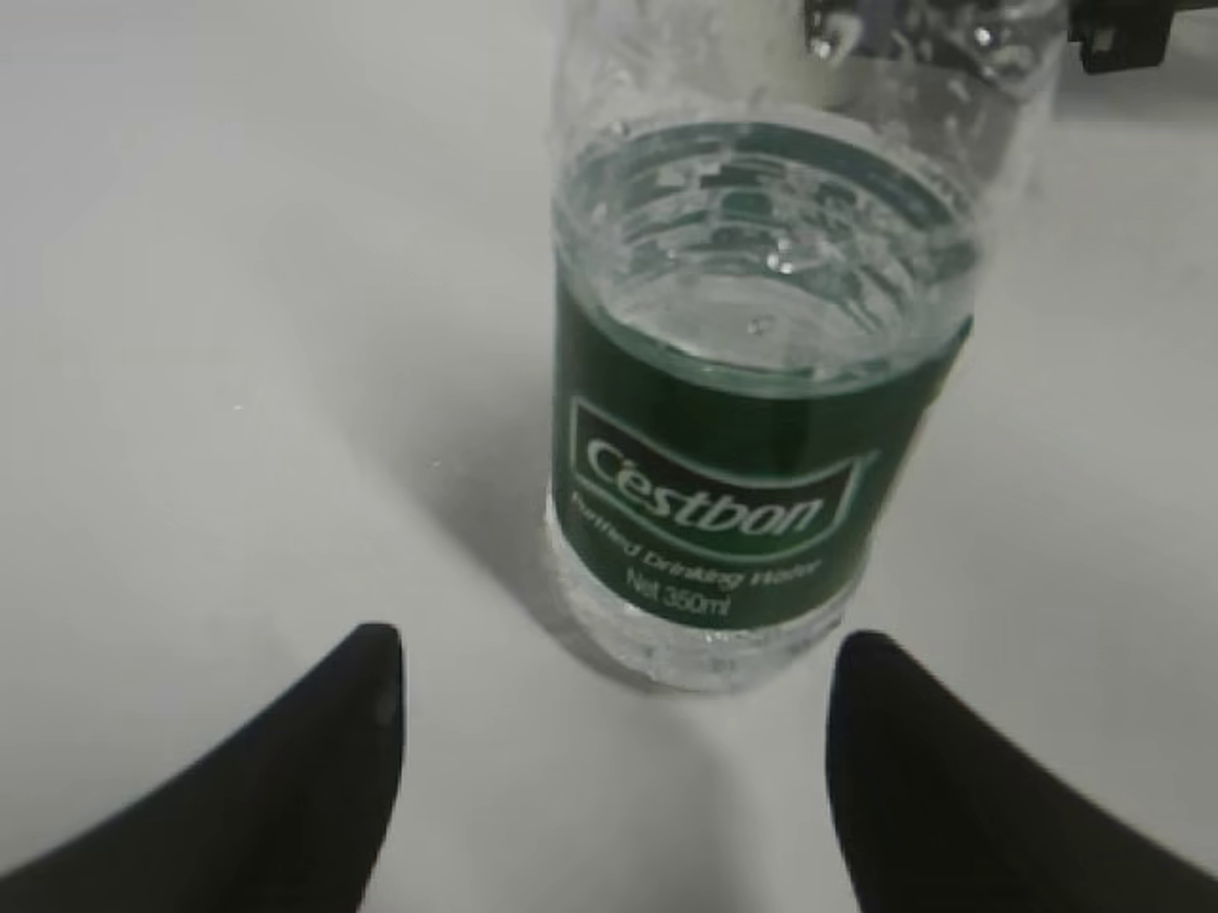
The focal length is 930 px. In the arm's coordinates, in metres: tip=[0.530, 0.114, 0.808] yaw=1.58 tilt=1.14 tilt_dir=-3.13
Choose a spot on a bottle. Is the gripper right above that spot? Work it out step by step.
Bottle: pixel (733, 436)
Spot straight below the gripper: (622, 815)
Gap right in the picture ≈ 0.012 m
Gap up in the picture ≈ 0.017 m
Picture right, in the arm's axes = (cos(yaw), sin(yaw)) = (cos(1.58), sin(1.58)) = (-0.009, 1.000)
Picture up, in the arm's axes = (-sin(yaw), cos(yaw)) = (-1.000, -0.009)
Move = gap right × picture right + gap up × picture up = 0.012 × (-0.009, 1.000) + 0.017 × (-1.000, -0.009) = (-0.017, 0.012) m
Target = tip + move = (0.530, 0.114) + (-0.017, 0.012) = (0.513, 0.126) m
Distance to move = √((-0.017)² + 0.012²) = 0.021 m
Lined up (within 0.02 m)? 0.021 ≥ 0.02, so no
